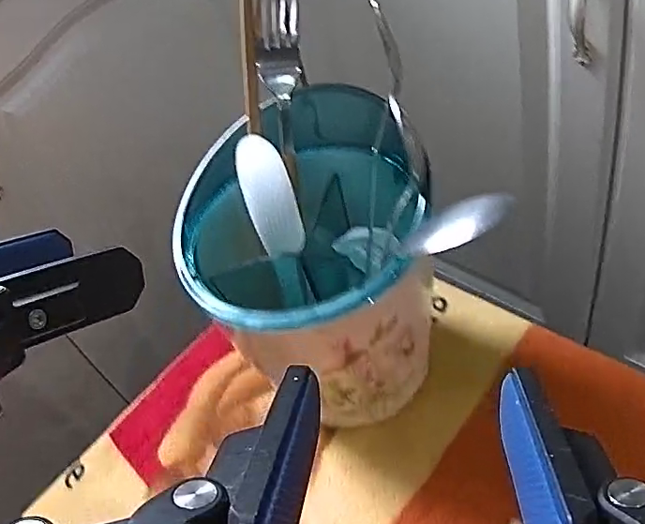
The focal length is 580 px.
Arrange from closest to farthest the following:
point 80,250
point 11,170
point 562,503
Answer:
point 562,503
point 11,170
point 80,250

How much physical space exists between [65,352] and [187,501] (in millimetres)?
686

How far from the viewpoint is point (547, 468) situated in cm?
8.4

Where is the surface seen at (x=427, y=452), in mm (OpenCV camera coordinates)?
(53, 100, 288)

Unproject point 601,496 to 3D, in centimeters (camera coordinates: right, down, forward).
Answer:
(4.1, 3.6, 7.5)

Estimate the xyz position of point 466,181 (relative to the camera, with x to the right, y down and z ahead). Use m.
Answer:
(0.177, -0.100, 0.696)

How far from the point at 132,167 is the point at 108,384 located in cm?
30.4

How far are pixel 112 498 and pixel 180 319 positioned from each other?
51.3cm

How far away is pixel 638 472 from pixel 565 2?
1.257 ft

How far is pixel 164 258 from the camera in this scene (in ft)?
2.472

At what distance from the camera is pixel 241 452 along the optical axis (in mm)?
97

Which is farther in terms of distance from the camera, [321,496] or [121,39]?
[121,39]

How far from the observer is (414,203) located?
0.790ft

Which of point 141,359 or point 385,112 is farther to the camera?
point 141,359

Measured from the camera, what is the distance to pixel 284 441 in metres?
0.097

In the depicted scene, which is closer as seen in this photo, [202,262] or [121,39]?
[202,262]

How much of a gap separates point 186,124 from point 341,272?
48.5 centimetres

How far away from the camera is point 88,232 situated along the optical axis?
651 millimetres

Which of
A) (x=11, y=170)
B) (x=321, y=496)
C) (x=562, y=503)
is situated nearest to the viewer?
(x=562, y=503)

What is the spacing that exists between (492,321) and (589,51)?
0.281 metres

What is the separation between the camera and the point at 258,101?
27.7cm

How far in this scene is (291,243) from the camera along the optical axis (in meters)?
0.259

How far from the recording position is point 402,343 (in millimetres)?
259
